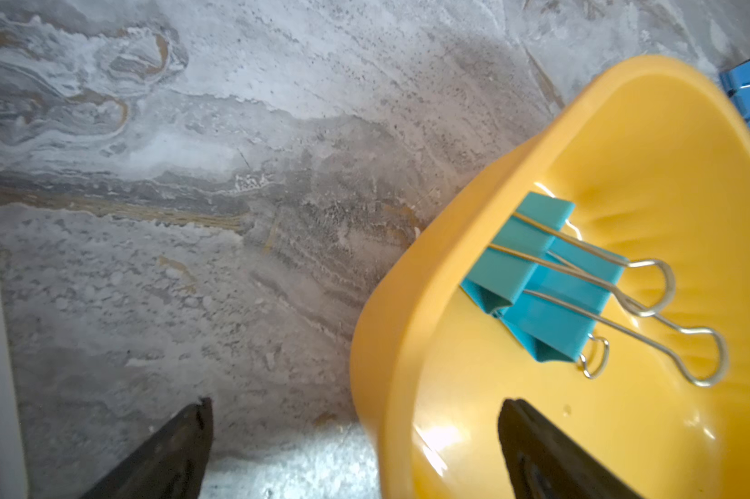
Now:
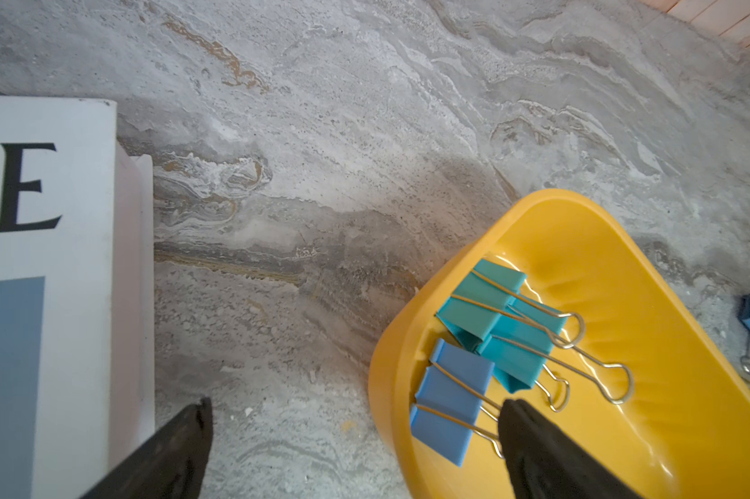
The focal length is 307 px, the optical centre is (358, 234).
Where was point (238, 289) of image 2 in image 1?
[143, 243]
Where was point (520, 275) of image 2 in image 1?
[567, 205]
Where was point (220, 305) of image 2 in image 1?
[115, 269]
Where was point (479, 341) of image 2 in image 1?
[506, 302]
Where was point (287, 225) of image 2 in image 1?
[218, 140]
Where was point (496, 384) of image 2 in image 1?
[519, 350]
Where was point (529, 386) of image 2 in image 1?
[565, 355]
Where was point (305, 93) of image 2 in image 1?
out of view
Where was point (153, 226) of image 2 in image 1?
out of view
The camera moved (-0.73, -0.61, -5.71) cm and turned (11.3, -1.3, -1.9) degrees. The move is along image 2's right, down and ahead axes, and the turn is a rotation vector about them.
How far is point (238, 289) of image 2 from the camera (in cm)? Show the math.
Same point in image 1: (143, 243)
Lens distortion: small
Without the rotation = (143, 243) rotated by (-11.3, 1.3, 1.9) degrees = (147, 297)
Disparity in x = 147 − 238 = -91 px
Pixels from centre = 147 − 358 = -211 px
Depth = (focal length × move right − pixels from centre × move ahead) ÷ disparity = (307 × (-0.73) − (-211) × (-5.71)) ÷ (-91) = (-224.11 − 1204.81) ÷ (-91) = -1428.92 ÷ (-91) = 15.7 cm
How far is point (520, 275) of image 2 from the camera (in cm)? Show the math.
Same point in image 1: (567, 205)
Lens distortion: small
Without the rotation = (567, 205) rotated by (-11.3, 1.3, 1.9) degrees = (578, 273)
Disparity in x = 578 − 520 = 58 px
Pixels from centre = 578 − 358 = 220 px
Depth = (focal length × move right − pixels from centre × move ahead) ÷ disparity = (307 × (-0.73) − 220 × (-5.71)) ÷ 58 = (-224.11 − (-1256.2)) ÷ 58 = 1032.09 ÷ 58 = 17.8 cm
